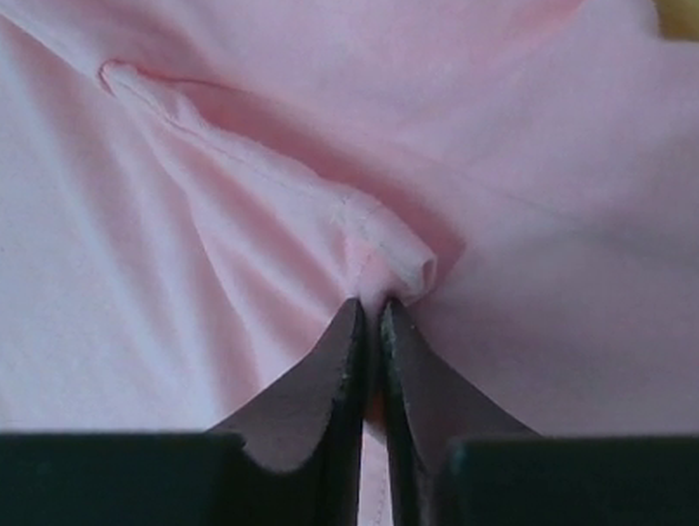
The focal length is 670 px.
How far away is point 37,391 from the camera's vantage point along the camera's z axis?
0.217 meters

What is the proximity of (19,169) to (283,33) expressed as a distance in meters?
0.096

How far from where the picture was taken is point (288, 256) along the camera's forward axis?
0.512 feet

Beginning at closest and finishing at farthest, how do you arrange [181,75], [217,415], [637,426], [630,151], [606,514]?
[606,514] < [630,151] < [637,426] < [181,75] < [217,415]

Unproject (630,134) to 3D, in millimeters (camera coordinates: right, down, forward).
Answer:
(51, -23, 118)

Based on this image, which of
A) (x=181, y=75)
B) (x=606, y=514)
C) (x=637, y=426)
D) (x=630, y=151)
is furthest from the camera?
(x=181, y=75)

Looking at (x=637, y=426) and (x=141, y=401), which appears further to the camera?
(x=141, y=401)

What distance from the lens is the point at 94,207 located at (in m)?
0.185

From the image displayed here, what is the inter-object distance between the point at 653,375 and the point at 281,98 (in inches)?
3.90

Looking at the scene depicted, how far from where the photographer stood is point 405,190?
144 mm

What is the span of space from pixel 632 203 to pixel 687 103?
21 mm

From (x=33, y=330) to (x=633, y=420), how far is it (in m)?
0.171

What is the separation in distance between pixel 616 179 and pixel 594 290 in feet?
0.080

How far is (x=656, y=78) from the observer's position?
11.3cm

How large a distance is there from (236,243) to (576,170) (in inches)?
3.15

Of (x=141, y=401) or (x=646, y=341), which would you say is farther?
(x=141, y=401)

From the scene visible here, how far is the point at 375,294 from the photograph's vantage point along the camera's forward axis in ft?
0.491

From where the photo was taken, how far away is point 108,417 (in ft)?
0.675

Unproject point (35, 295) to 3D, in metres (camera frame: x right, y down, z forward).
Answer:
(-0.094, 0.010, 0.205)

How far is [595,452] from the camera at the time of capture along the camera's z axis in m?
0.033

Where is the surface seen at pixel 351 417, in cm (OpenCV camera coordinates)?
(0.0, 2.3, 10.4)

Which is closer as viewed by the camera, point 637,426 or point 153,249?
point 637,426

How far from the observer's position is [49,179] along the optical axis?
190 millimetres
